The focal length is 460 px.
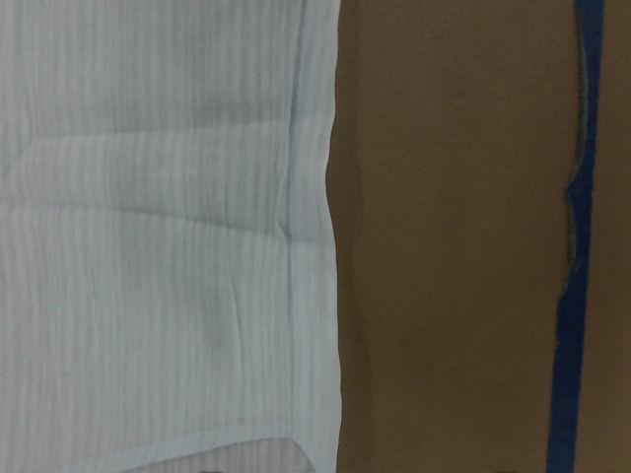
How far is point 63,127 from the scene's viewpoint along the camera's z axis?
7.21 inches

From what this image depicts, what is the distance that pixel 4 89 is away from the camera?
0.608 ft

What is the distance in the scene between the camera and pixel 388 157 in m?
0.17

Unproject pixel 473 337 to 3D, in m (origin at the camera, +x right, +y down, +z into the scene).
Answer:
(0.058, 0.038, 0.169)

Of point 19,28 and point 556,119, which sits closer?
point 556,119

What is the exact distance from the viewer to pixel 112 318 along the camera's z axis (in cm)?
18.7

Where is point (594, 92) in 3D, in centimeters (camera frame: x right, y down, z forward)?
(9.6, -4.9, 15.7)

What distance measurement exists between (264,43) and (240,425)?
148mm

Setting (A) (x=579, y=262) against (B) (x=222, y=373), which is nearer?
(A) (x=579, y=262)

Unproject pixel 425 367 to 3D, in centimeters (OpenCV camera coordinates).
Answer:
(4.1, 5.0, 17.2)

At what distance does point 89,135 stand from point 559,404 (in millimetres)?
207

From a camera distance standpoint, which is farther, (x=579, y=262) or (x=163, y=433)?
(x=163, y=433)

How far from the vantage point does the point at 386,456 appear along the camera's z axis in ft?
0.58

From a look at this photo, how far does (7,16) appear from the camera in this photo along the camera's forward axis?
0.18m

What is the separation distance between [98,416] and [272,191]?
0.12m

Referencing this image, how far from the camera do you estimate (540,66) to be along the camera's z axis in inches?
6.23

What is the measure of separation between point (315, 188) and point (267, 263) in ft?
0.11

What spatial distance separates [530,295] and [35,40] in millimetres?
216

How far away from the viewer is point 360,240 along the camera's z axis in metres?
0.17

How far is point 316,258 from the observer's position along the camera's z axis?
173mm

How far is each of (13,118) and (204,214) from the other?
0.295ft
